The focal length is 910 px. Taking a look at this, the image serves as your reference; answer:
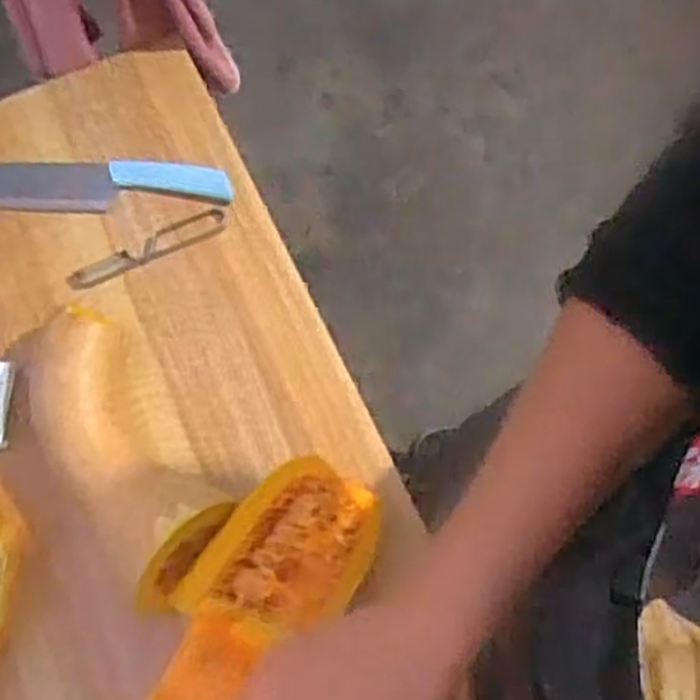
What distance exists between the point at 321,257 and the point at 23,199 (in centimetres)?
81.8

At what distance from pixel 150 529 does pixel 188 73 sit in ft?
1.627

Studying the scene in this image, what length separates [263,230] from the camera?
2.871 ft

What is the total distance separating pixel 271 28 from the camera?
5.964 feet

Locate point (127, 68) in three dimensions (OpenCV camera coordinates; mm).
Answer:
(-236, -298, 947)

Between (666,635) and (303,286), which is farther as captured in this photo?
(303,286)

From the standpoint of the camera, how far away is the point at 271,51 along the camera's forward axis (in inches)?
69.65

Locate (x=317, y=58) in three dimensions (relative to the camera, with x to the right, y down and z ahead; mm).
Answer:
(-66, -589, 1812)

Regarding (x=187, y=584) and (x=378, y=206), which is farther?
(x=378, y=206)

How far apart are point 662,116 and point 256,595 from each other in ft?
5.579

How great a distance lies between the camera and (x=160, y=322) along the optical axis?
84.9cm

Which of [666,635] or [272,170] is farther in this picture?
[272,170]

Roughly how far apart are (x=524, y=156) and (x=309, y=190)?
0.457m

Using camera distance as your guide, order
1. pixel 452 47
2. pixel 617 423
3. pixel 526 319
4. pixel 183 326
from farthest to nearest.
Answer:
pixel 452 47 → pixel 526 319 → pixel 183 326 → pixel 617 423

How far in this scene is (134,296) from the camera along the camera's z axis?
857 mm

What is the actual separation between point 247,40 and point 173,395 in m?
1.161

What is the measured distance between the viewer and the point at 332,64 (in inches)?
71.15

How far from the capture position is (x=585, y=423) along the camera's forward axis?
0.423 meters

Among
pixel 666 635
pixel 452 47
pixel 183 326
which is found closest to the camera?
pixel 666 635

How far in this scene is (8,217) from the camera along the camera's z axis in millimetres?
885

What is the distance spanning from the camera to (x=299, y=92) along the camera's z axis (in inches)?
69.39

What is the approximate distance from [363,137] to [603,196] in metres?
0.499

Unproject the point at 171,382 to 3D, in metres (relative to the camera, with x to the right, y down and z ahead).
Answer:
(-0.163, 0.029, 0.829)
